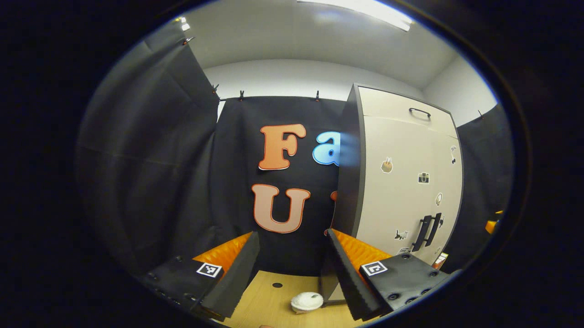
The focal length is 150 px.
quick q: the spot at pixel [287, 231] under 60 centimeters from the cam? no
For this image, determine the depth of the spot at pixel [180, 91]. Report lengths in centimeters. 45.6 centimeters
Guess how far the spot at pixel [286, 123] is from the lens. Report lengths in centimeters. 88.9 centimeters
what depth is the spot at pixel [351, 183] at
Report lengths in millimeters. 446 millimeters
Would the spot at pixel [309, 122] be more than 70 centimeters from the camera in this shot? yes
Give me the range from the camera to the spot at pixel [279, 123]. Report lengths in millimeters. 891 millimeters
